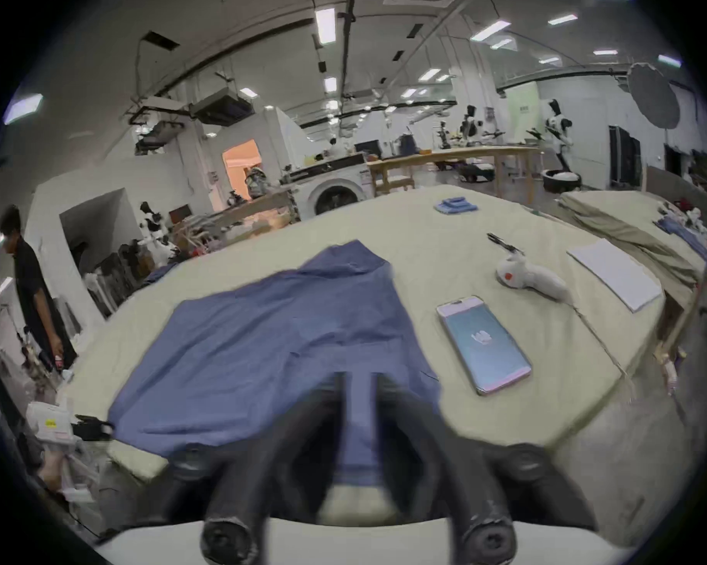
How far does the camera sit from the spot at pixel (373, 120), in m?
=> 6.51 metres
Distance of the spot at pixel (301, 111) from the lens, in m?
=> 6.48 metres
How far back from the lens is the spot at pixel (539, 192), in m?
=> 2.56 metres
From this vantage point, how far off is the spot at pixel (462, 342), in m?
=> 0.25 metres
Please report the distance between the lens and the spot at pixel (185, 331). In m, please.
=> 0.44 metres
